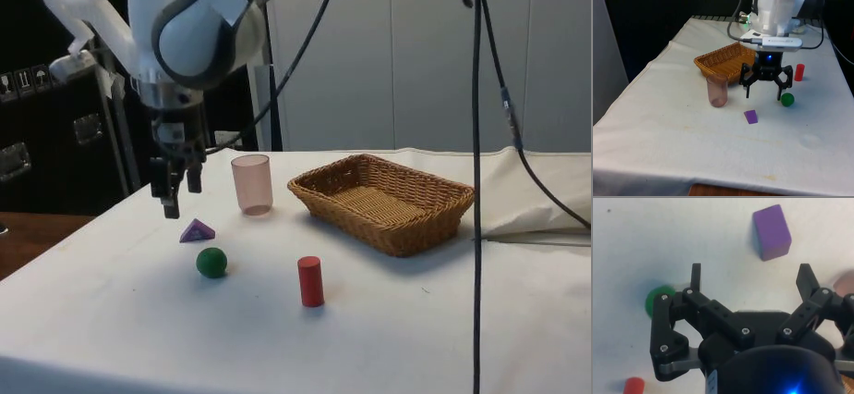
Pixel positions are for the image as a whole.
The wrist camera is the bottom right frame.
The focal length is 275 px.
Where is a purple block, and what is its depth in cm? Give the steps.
Location: (771, 231)
Edge pixels: (767, 208), (777, 257)
Size in the image = sqrt((777 - 767)^2 + (257 - 208)^2) = 50 px
Physical size: about 5.4 cm
Depth = focal length * physical size / size in the image = 275 * 5.4 / 50 = 29.7 cm
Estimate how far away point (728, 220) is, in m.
0.29
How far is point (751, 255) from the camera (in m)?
0.31
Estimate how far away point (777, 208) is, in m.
0.28
